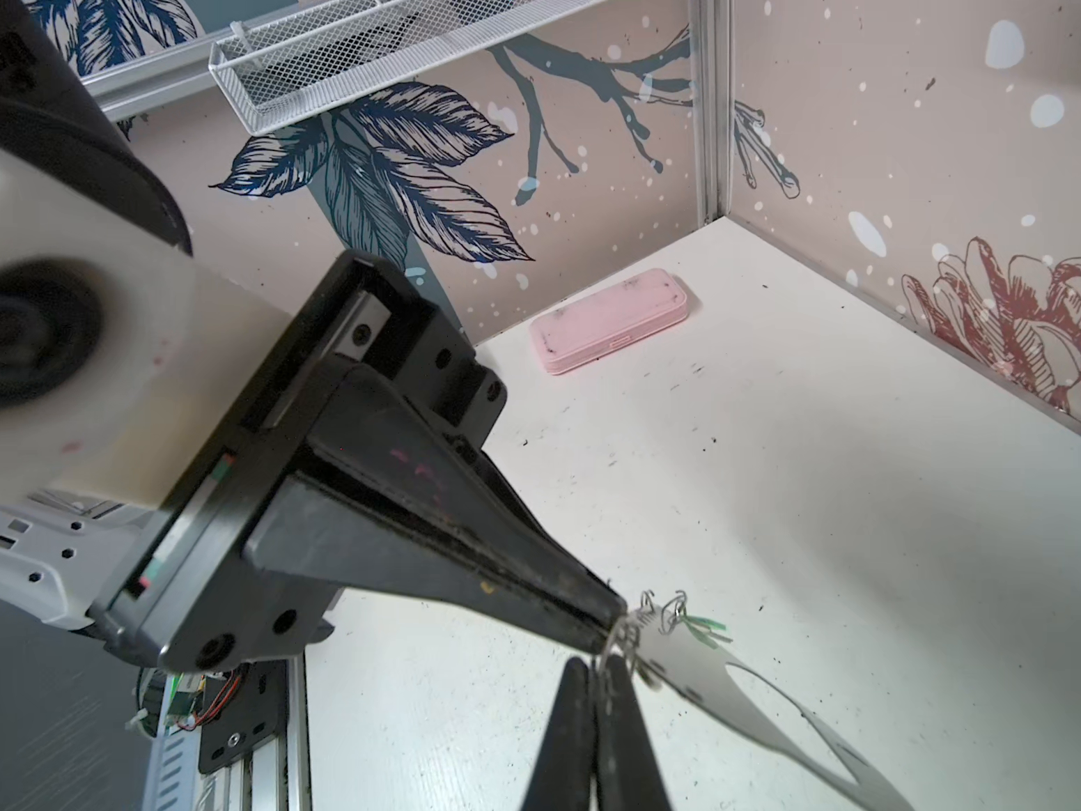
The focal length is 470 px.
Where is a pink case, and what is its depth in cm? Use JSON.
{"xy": [627, 311], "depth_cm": 61.2}
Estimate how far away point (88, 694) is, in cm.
46.9
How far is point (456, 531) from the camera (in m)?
0.105
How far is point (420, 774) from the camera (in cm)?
36.8
